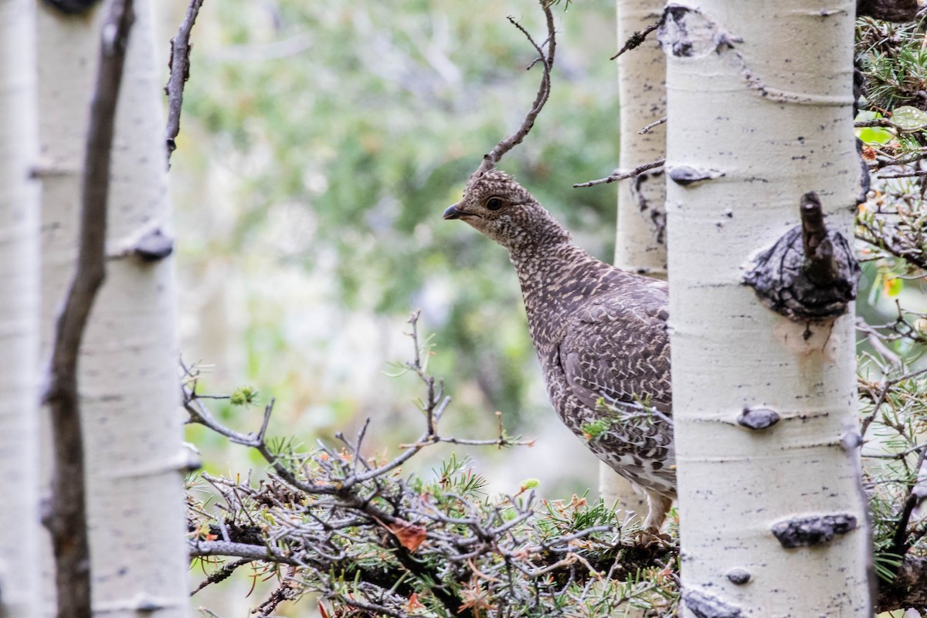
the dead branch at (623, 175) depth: 96.2 centimetres
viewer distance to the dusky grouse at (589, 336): 126.0 centimetres
